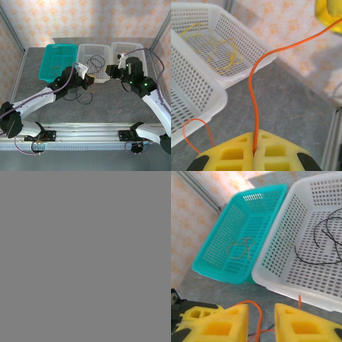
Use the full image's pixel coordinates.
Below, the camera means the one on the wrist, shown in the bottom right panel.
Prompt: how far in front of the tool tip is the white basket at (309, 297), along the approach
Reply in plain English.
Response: The white basket at (309, 297) lies ahead of the gripper tips, along the gripper axis, by 16.2 cm.

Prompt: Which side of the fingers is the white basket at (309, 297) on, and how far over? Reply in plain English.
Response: Relative to the jaws, the side-to-side position of the white basket at (309, 297) is 8.9 cm to the right.

